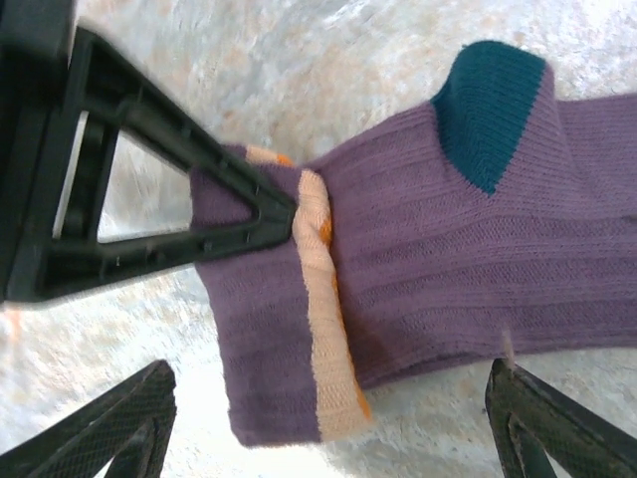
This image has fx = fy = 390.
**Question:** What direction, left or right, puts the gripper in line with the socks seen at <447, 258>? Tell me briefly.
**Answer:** I'm going with right.

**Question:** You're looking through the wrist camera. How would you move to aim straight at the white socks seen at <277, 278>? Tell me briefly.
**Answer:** I can't find the white socks in this picture.

